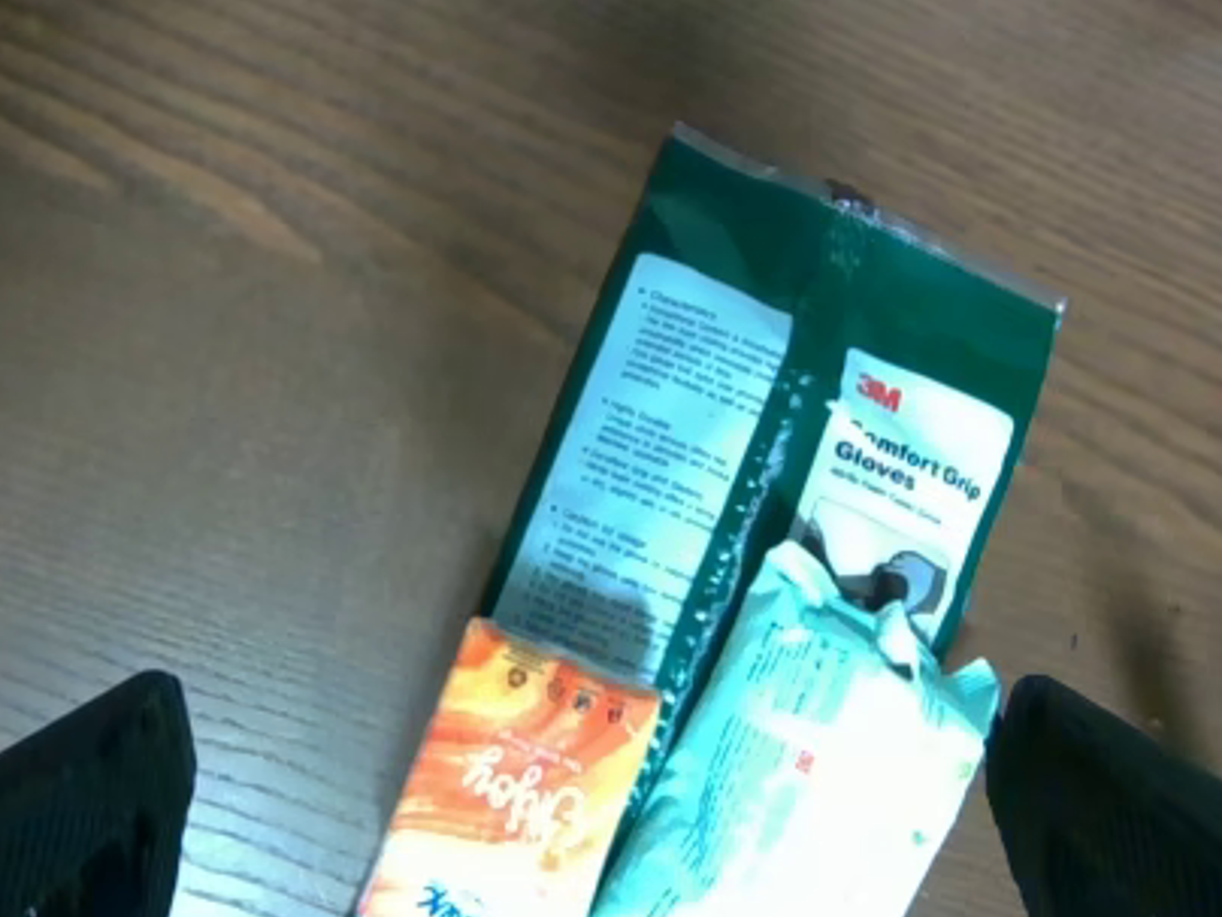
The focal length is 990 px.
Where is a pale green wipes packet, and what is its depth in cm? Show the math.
Pixel: (824, 764)
Edge pixels: (684, 728), (933, 852)
Apparent size = √((933 - 684)² + (852 - 728)²) = 278 px
Physical size ≈ 7.2 cm
Depth = focal length · physical size / apparent size = 990 · 7.2 / 278 = 25.6 cm
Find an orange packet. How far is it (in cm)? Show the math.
Pixel: (539, 727)
Edge pixels: (413, 768), (609, 842)
Apparent size = √((609 - 413)² + (842 - 768)²) = 210 px
Physical size ≈ 5.0 cm
Depth = focal length · physical size / apparent size = 990 · 5.0 / 210 = 23.6 cm
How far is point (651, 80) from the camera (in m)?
0.308
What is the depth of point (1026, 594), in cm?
30.6
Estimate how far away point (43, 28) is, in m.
0.278
